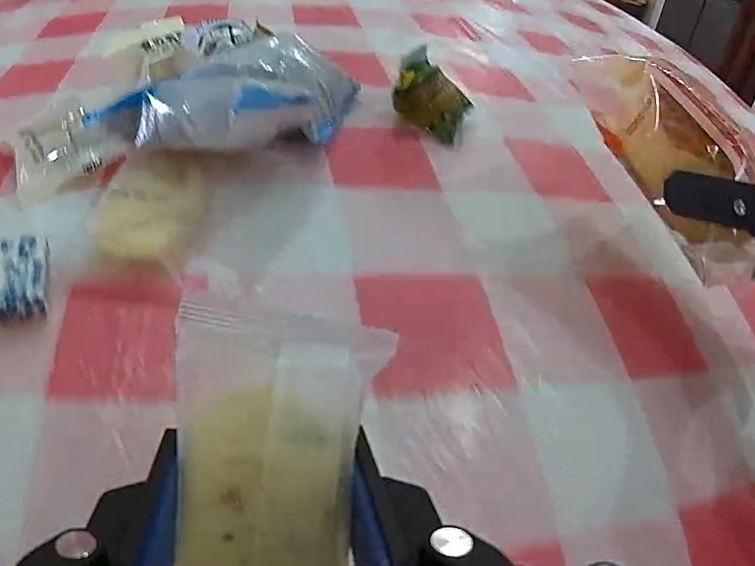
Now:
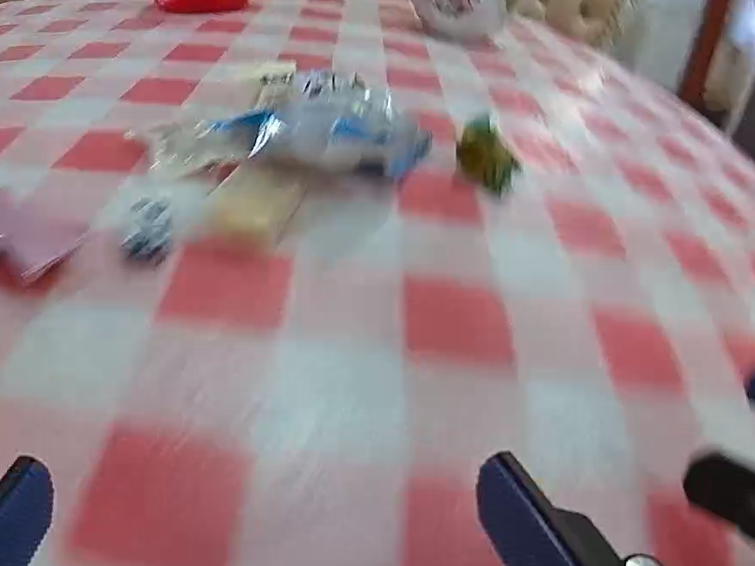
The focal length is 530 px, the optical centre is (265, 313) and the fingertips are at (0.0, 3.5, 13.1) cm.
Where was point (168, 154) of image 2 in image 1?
[40, 162]
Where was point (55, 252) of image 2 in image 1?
out of view
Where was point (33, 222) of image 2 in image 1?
out of view
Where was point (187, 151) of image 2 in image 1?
[62, 153]
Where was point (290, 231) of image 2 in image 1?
[200, 239]
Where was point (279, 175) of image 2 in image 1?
[176, 168]
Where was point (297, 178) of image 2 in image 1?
[199, 168]
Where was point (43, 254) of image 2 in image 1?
out of view
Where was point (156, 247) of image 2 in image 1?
[33, 298]
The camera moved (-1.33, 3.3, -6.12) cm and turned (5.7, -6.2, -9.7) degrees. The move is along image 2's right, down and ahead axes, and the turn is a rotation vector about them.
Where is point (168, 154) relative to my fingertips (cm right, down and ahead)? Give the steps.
Match in image 1: (40, 162)
Lens distortion: too large to triangulate
Depth ≈ 30.8 cm
Right of the camera ≈ -5.9 cm
Down from the camera ≈ -9.7 cm
Offset = (right, down, depth) - fingertips = (-5.9, -9.7, 30.8) - (0.0, 3.5, 13.1) = (-5.9, -13.2, 17.7) cm
Between the fingers? no
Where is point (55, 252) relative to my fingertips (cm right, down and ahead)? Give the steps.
Match in image 1: out of view, so can't triangulate
Depth ≈ 23.3 cm
Right of the camera ≈ -9.8 cm
Down from the camera ≈ -2.8 cm
Offset = (right, down, depth) - fingertips = (-9.8, -2.8, 23.3) - (0.0, 3.5, 13.1) = (-9.8, -6.3, 10.2) cm
Between the fingers? no
